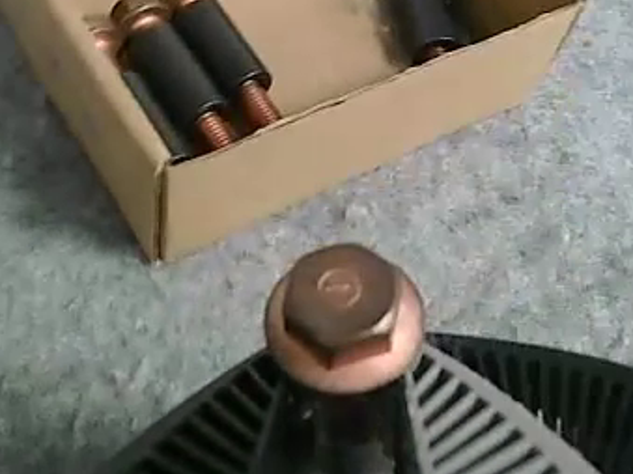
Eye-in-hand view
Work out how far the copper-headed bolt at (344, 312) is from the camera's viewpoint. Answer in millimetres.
Close to 102 mm.
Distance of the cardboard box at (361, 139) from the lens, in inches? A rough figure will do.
Close to 10 in.
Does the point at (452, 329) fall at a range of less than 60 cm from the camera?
Yes
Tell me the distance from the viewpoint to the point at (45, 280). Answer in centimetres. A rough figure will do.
It's 24 cm away.
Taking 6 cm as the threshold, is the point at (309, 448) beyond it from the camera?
Yes
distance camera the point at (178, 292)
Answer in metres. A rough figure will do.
Somewhere near 0.24 m.
